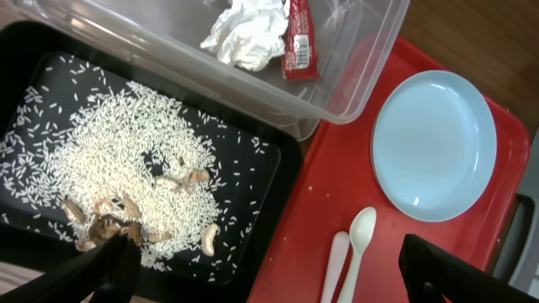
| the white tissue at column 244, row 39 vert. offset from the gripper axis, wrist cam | 5.5 centimetres up |
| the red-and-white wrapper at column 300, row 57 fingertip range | 22.9 centimetres |
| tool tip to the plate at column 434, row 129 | 34.3 centimetres |
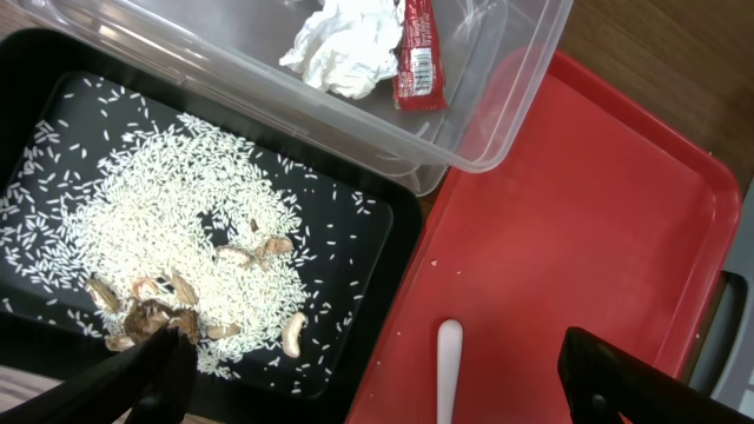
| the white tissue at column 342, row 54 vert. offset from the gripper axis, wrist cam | 5.5 centimetres up |
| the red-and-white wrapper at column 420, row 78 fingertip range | 22.9 centimetres |
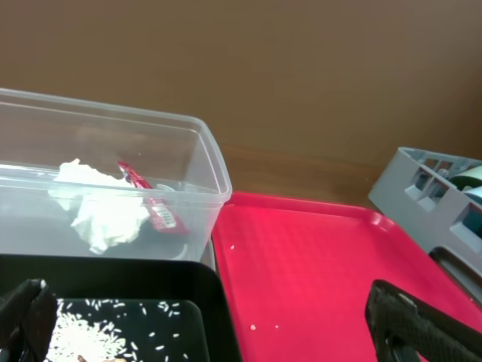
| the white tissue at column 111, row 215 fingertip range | 19.8 centimetres |
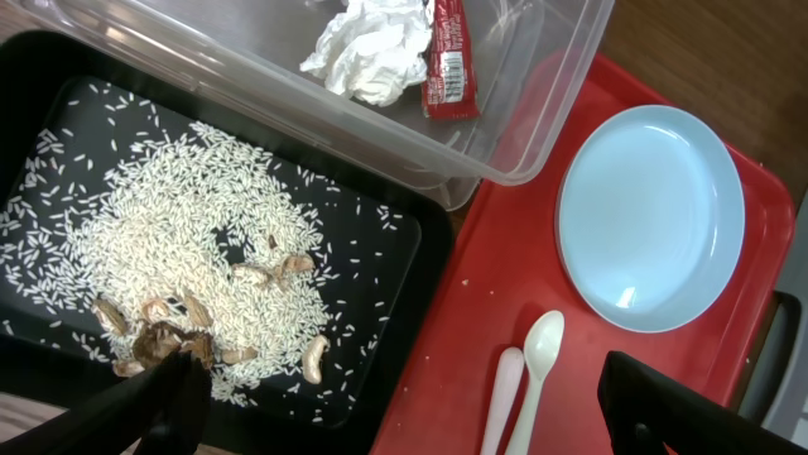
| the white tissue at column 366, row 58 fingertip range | 21.9 centimetres |
